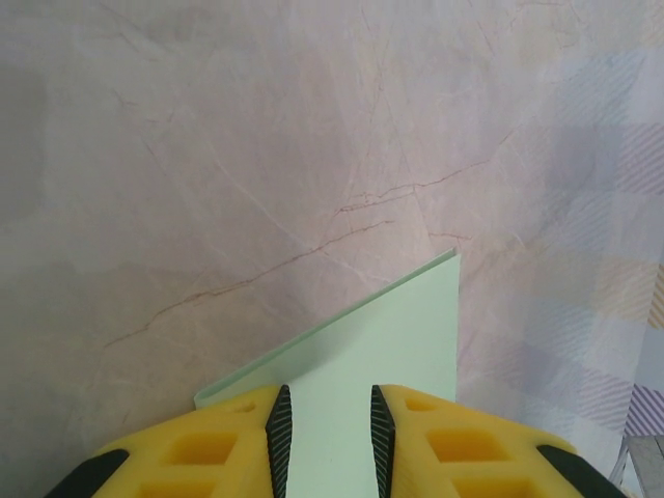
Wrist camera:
Operator: i need the depth for pixel x=189, y=255
(in inches)
Robot: 2.9 in
Operator: What's farther from the viewpoint: pixel x=377, y=59 or pixel x=587, y=413?
Robot: pixel x=587, y=413
Operator: Does pixel x=615, y=119 fall at a range of less than 15 in from the camera?
Robot: yes
Operator: Pixel x=504, y=414 is it farther from camera than pixel x=136, y=278?
Robot: yes
